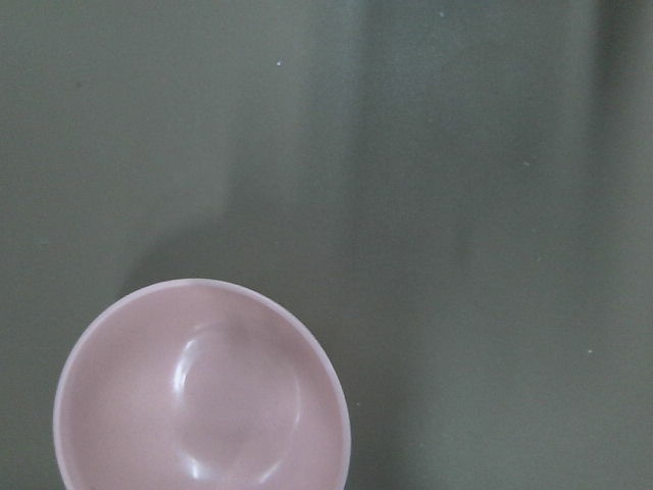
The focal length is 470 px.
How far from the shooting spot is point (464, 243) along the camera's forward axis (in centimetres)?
24.6

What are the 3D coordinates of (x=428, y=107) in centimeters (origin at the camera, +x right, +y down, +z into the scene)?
(5.3, -7.2, 24.9)

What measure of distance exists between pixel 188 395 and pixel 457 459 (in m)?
0.143

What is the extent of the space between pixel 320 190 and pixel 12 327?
194 millimetres

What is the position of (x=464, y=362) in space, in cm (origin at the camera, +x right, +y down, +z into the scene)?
(7.1, 6.2, 24.5)

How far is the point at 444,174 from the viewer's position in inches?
9.75

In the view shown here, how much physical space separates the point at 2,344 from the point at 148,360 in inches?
4.23

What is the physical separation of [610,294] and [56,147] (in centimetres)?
31.0

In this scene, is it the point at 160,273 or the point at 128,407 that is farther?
the point at 160,273

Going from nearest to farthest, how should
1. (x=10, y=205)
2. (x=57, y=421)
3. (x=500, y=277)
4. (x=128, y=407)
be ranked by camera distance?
(x=57, y=421), (x=128, y=407), (x=500, y=277), (x=10, y=205)

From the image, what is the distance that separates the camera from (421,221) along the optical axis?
248 millimetres

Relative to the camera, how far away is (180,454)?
0.235 metres

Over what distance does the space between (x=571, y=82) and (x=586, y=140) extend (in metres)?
0.031

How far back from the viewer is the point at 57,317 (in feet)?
0.877

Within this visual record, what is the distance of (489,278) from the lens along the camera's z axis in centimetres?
24.5

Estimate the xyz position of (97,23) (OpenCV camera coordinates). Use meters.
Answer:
(-0.131, -0.125, 0.267)

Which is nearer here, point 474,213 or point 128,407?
point 128,407

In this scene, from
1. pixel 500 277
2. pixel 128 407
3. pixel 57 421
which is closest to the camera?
pixel 57 421

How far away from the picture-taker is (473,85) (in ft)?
0.809

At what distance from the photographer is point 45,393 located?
0.268 metres

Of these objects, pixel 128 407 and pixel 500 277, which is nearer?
pixel 128 407

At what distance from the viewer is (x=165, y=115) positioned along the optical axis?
0.861 ft

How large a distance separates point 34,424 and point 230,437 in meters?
0.121
